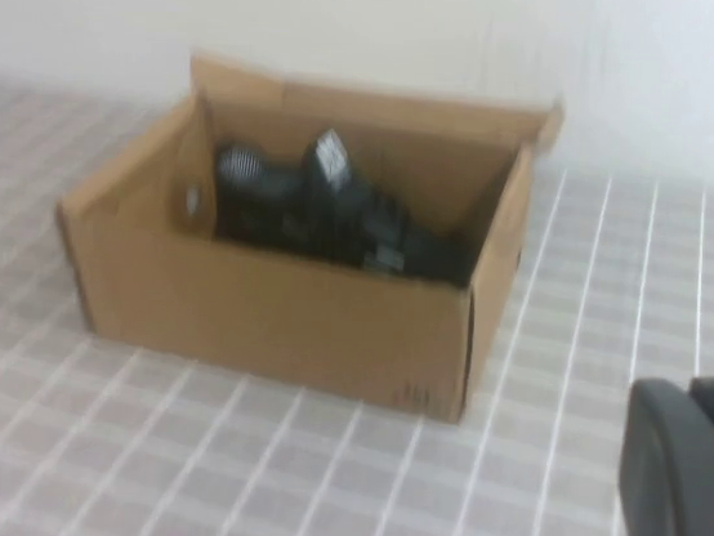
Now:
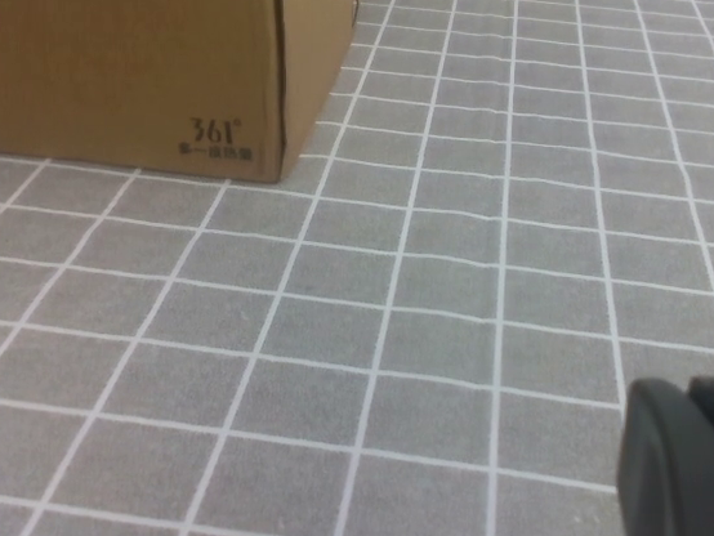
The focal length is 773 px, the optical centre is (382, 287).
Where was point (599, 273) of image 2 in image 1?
hidden
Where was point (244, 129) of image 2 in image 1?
[438, 392]
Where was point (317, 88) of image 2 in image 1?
[487, 342]
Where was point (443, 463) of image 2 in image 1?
out of view
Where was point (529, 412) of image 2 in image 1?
out of view
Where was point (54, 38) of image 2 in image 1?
[321, 332]
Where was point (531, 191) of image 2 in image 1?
hidden
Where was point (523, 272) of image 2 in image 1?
hidden
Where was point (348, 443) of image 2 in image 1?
out of view
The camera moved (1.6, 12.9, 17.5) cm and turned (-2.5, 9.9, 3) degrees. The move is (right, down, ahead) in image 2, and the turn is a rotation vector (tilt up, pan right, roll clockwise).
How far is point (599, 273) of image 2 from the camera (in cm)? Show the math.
Match in image 1: hidden, so can't triangulate
Depth ≈ 36.0 cm
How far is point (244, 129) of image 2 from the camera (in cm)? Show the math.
Match in image 1: (438, 392)
Lens distortion: small
With the camera's turn undone = (438, 392) rotated by (2.5, -9.9, -3) degrees = (309, 358)
Disparity in y = 358 − 129 = 229 px
Pixels from centre = 358 − 287 = 71 px
Depth = (focal length × move down − pixels from centre × move ahead) / disparity = (773 × 12.9 − 71 × 17.5) / 229 = (9971.7 − 1242.5) / 229 = 8729.2 / 229 = 38.1 cm
